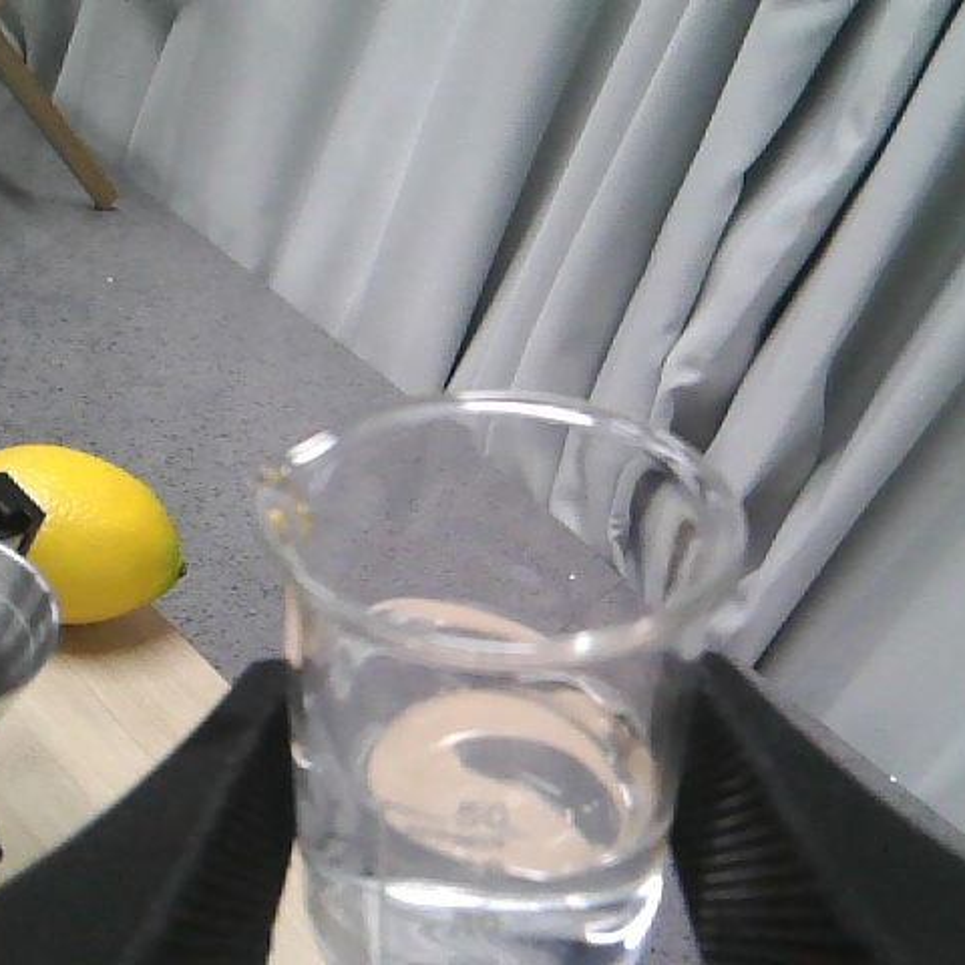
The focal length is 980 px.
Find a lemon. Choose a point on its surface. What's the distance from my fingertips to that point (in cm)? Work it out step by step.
Where the fingertips would meet: pixel (501, 728), depth ≈ 11.7 cm
Lemon: pixel (107, 547), depth ≈ 35.7 cm
Forward = object depth - fingertip depth = 35.7 - 11.7 = 24.0 cm
Right of the fingertips ≈ -14.1 cm
Down from the fingertips ≈ -0.1 cm
Distance = sqrt(forward^2 + right^2 + down^2) = sqrt(24.0^2 + (-14.1)^2 + (-0.1)^2) = 27.8 cm
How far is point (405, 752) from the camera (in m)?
0.099
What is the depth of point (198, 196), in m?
0.822
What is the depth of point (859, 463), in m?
0.554
